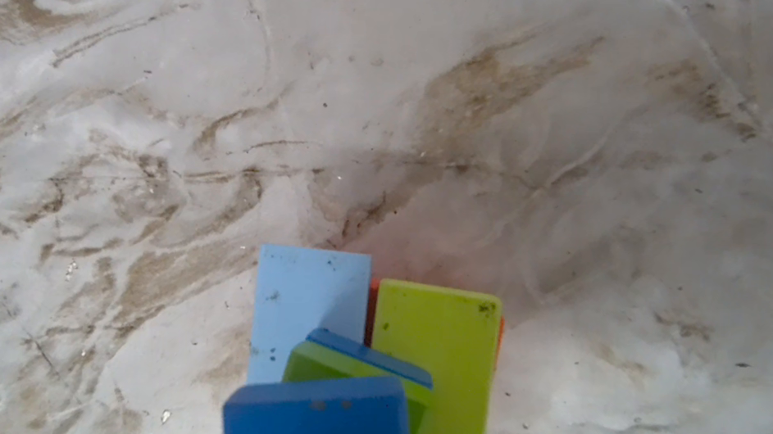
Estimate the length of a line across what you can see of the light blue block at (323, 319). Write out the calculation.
Real size ≈ 2.8 cm
Endpoints: (254, 313), (364, 324)
Size in the image = √((364 - 254)² + (324 - 313)²) = 111 px
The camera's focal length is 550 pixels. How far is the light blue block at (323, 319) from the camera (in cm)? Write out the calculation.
Distance from the camera = focal length · real size / size in the image = 550 · 2.8 / 111 = 13.9 cm
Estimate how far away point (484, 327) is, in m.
0.132
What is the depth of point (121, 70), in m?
0.196
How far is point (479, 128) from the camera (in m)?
0.178
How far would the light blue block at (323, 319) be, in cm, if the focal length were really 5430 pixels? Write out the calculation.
Distance from the camera = focal length · real size / size in the image = 5430 · 2.8 / 111 = 137.0 cm
